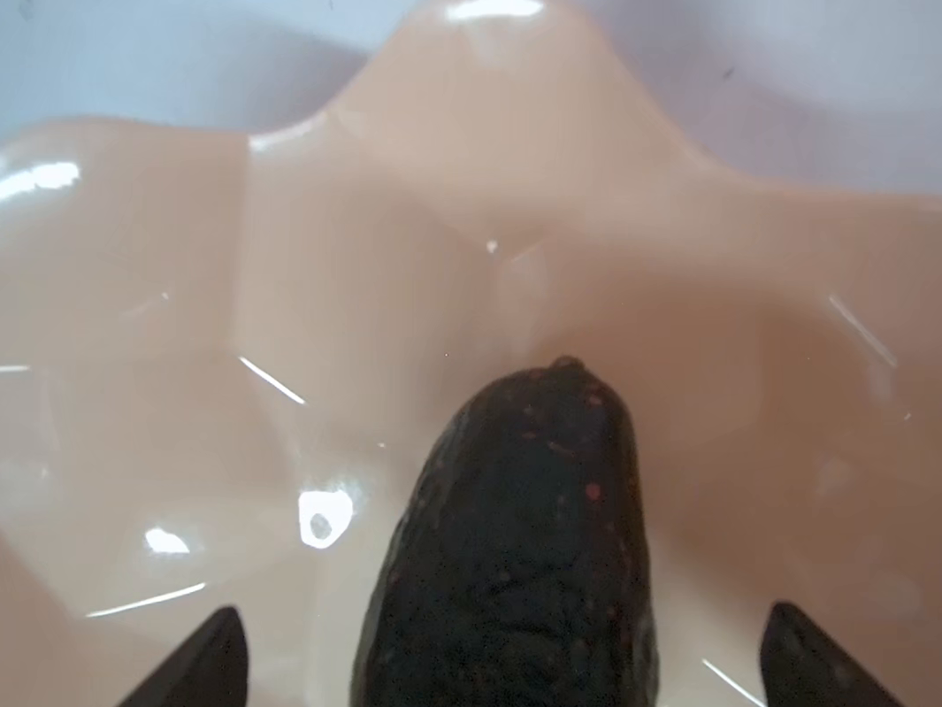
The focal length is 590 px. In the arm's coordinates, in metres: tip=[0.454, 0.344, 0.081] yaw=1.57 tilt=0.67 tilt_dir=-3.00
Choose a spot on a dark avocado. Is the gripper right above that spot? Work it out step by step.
Dark avocado: pixel (508, 653)
Going straight down, the gripper lands at: (492, 636)
Error right in the picture ≈ 0.002 m
Error up in the picture ≈ -0.002 m
Picture right, in the arm's axes = (cos(yaw), sin(yaw)) = (cos(1.57), sin(1.57)) = (0.001, 1.000)
Picture up, in the arm's axes = (-sin(yaw), cos(yaw)) = (-1.000, 0.001)
Move = error right × picture right + error up × picture up = 0.002 × (0.001, 1.000) + (-0.002) × (-1.000, 0.001) = (0.002, 0.002) m
Target = tip + move = (0.454, 0.344) + (0.002, 0.002) = (0.456, 0.346) m
Distance to move = √(0.002² + 0.002²) = 0.003 m
Lined up (within 0.02 m)? 0.003 < 0.02, so yes
